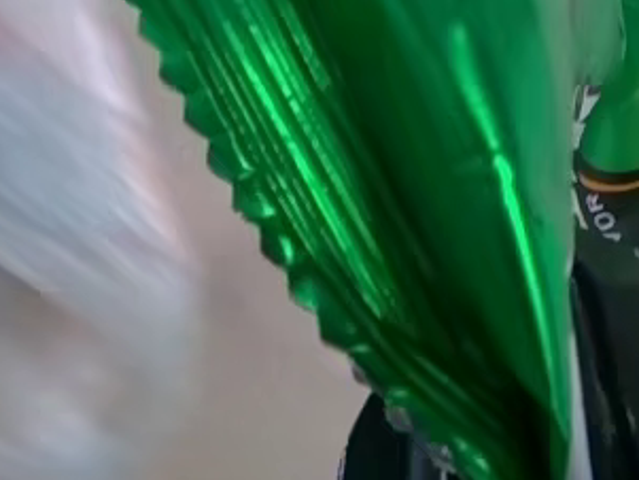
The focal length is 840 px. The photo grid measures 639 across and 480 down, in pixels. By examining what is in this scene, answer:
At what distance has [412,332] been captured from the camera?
2.39 inches

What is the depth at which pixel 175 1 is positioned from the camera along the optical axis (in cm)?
6.1

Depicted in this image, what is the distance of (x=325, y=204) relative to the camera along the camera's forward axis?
6.0cm

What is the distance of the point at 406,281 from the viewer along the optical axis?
0.060m

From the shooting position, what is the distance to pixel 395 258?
0.060m

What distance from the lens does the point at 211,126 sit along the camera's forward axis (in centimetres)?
6.2
